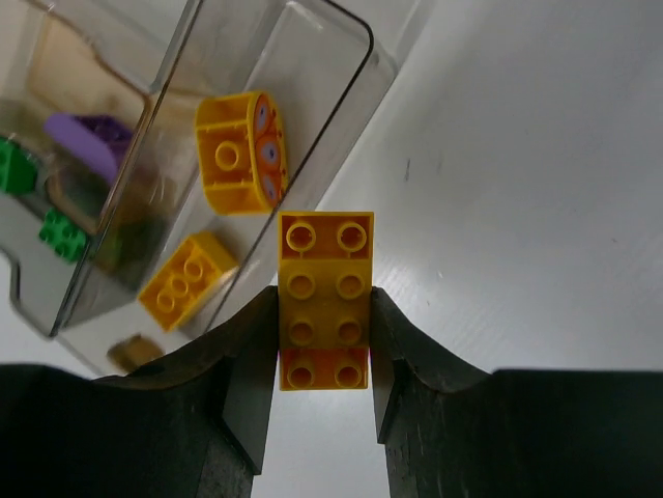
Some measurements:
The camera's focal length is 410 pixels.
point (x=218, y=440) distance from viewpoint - 0.074 meters
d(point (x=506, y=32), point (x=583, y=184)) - 0.082 meters
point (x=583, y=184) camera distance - 0.196 meters
